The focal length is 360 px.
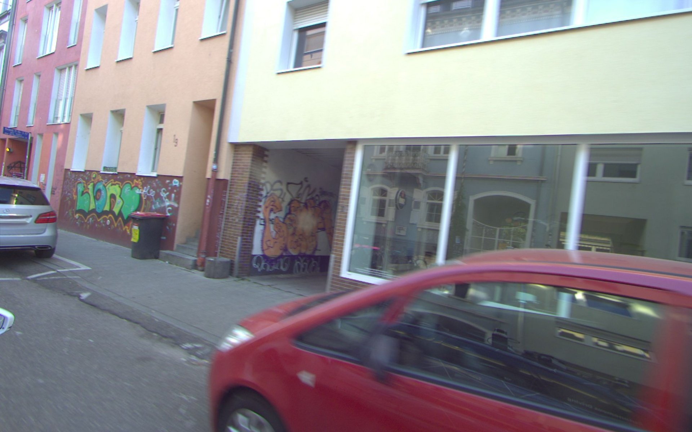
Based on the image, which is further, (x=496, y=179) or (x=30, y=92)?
(x=30, y=92)

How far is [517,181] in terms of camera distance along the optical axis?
933 centimetres

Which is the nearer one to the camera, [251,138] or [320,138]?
[320,138]

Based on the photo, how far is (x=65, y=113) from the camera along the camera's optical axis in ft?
43.1

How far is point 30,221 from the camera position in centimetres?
666

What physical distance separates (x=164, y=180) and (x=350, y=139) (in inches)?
214

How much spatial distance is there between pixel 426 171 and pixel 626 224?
4974mm

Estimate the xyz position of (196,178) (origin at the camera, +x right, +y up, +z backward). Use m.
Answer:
(-3.78, 1.15, -8.89)

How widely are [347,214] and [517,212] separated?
19.9 feet

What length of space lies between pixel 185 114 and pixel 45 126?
910cm

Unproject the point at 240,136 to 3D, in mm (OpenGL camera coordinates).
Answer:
(-2304, 1846, -7625)

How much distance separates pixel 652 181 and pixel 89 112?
50.6 feet

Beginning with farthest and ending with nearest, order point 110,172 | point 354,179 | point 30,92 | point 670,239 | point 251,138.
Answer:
1. point 30,92
2. point 110,172
3. point 670,239
4. point 251,138
5. point 354,179

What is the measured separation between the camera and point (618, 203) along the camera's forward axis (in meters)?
8.80

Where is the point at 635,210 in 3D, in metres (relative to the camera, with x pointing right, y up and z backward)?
(6.97, 0.34, -8.61)

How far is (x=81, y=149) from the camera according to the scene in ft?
39.2

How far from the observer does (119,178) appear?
10.1 m

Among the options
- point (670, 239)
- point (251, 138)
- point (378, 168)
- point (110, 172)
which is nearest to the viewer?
point (378, 168)

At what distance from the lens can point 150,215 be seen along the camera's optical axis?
825 centimetres

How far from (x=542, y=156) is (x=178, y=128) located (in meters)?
8.17

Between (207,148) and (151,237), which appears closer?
(151,237)

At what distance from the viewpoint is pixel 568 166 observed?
7115mm

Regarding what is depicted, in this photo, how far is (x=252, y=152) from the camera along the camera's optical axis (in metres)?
7.62
